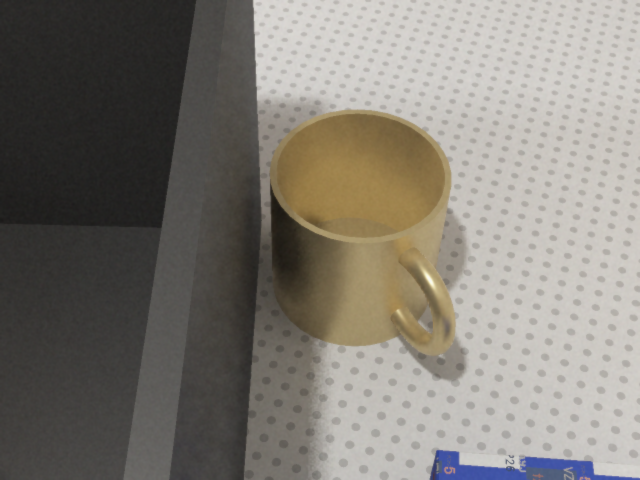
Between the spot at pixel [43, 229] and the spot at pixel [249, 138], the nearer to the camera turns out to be the spot at pixel [249, 138].
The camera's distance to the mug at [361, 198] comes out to 51.7 centimeters.
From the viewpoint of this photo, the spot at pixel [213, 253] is 27.9 centimeters away.
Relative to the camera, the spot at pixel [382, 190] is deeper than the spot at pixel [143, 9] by 9.6 centimeters.
